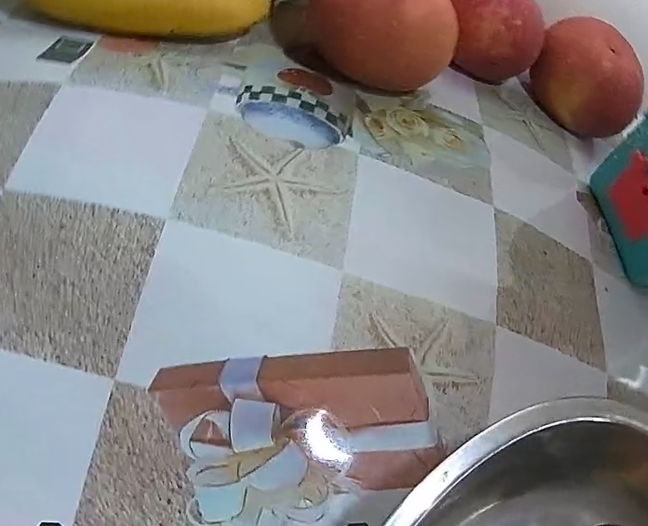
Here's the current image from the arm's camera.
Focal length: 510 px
Prompt: Does pixel (143, 490) lie farther from the camera than pixel (183, 145)? Reply YES or NO.
Response: NO.

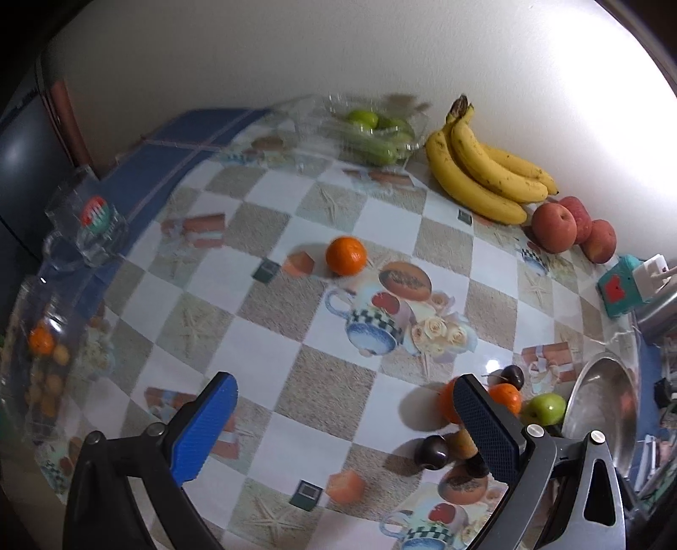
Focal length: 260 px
Prompt: Does pixel (432, 479) lie farther from the camera than pixel (457, 190)? Reply YES or NO.
Response: NO.

